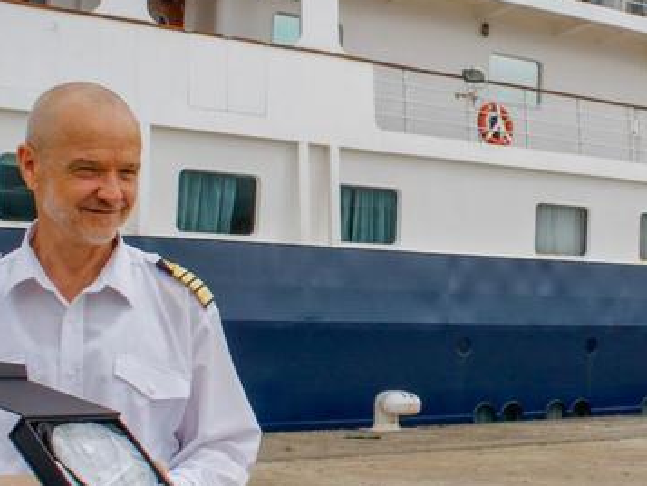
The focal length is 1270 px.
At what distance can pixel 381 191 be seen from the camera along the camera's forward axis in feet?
37.1

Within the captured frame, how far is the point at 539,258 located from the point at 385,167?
5.97 ft

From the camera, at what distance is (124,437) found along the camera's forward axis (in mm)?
2070

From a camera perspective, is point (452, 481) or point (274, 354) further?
point (274, 354)

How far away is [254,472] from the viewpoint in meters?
7.90

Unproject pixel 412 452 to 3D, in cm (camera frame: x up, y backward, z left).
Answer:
(-149, -911, -64)

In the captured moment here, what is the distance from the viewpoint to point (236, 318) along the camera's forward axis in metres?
10.1

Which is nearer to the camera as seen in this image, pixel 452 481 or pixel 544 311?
pixel 452 481

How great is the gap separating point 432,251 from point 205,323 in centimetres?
897

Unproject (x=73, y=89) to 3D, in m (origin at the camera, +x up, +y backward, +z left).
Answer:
(0.30, -2.55, 0.49)

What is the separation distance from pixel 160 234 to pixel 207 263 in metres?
0.44

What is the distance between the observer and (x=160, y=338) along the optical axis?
8.41ft

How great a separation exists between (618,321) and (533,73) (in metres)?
2.91

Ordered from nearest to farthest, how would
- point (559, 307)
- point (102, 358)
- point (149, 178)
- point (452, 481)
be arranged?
point (102, 358) < point (452, 481) < point (149, 178) < point (559, 307)

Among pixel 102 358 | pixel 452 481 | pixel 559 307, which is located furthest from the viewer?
pixel 559 307

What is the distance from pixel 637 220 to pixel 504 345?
7.91ft

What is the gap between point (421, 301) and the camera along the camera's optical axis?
11.1 meters

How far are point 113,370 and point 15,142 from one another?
7435mm

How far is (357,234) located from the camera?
11.1m

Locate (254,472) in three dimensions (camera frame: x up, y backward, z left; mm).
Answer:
(-1398, -7904, 411)

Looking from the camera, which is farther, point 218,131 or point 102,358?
point 218,131

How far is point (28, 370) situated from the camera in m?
2.46

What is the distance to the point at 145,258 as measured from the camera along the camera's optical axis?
2701 millimetres
